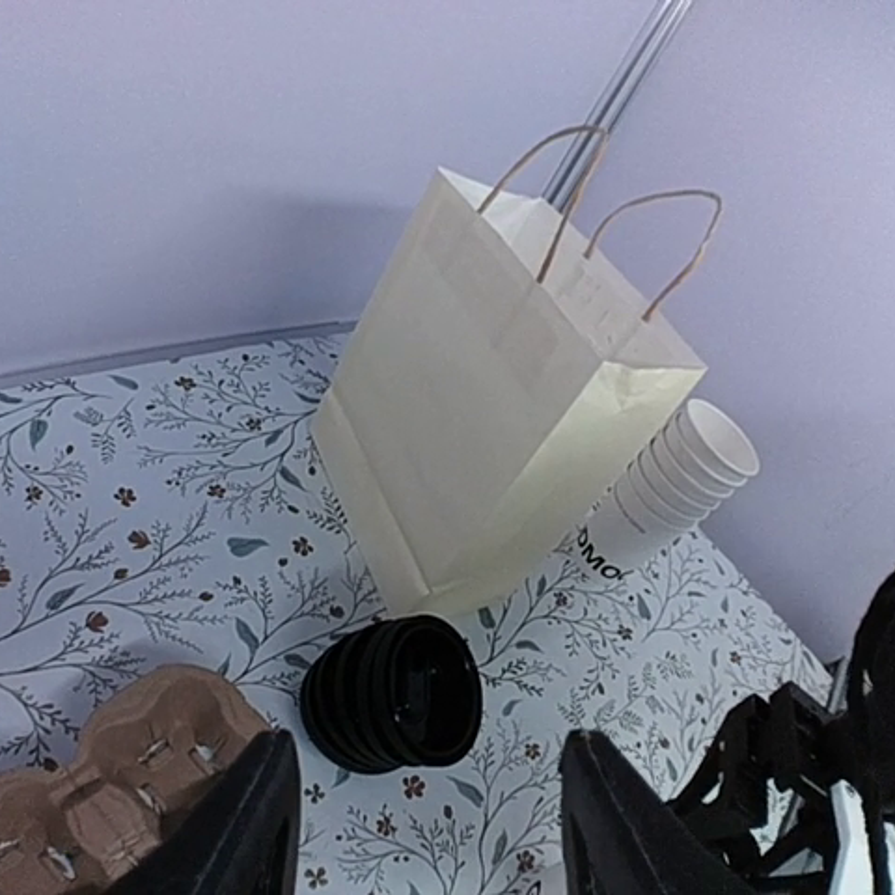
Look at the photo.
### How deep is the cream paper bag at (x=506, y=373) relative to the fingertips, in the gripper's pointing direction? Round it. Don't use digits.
Twenty-eight centimetres

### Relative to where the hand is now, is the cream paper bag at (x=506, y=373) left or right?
Right

